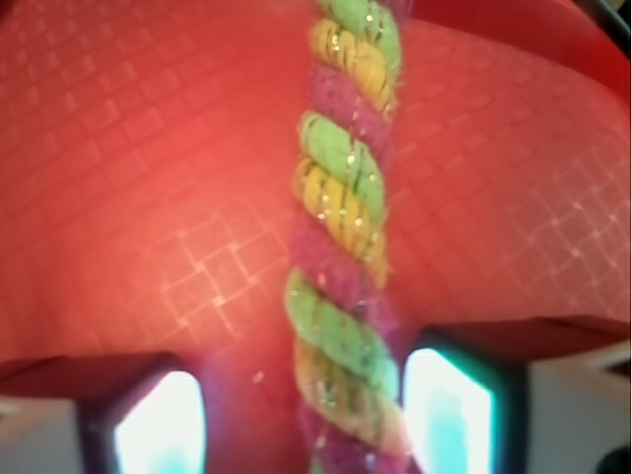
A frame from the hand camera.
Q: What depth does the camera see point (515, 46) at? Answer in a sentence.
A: The z-distance from the camera to point (515, 46) is 3.4 inches.
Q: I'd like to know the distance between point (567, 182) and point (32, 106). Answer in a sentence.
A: The vector from point (567, 182) to point (32, 106) has a length of 5.4 inches.
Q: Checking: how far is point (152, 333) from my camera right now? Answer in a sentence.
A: The depth of point (152, 333) is 2.7 inches.
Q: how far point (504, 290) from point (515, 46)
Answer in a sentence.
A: The 3D distance between point (504, 290) and point (515, 46) comes to 2.7 inches.
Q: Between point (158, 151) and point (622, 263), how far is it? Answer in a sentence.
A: Point (622, 263) and point (158, 151) are 4.8 inches apart.
